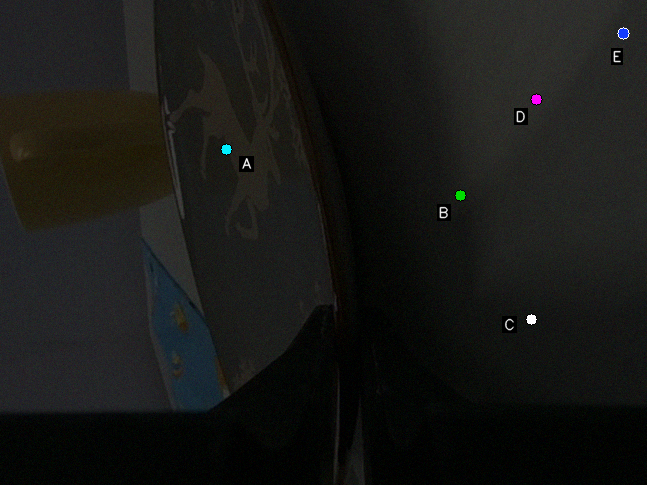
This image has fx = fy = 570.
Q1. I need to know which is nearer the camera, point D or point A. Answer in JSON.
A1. {"answer": "point D"}

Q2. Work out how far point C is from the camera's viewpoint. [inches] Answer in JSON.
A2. {"answer_in": 4.2}

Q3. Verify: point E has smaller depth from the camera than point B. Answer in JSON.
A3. {"answer": true}

